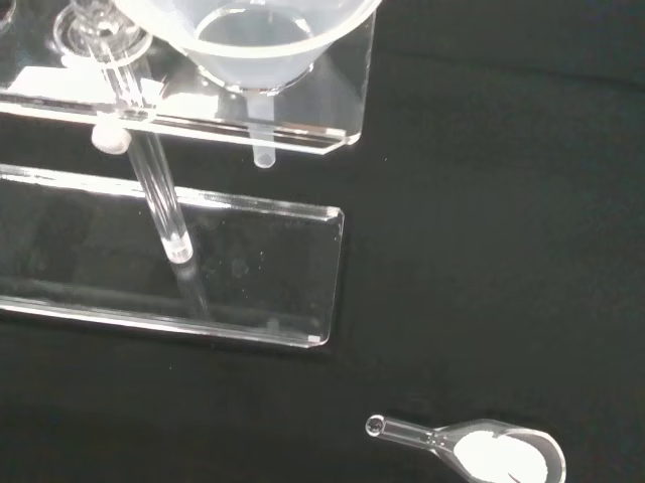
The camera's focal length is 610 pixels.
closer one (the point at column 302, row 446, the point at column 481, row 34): point at column 302, row 446
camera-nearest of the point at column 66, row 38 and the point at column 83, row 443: point at column 66, row 38
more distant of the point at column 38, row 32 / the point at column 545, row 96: point at column 545, row 96
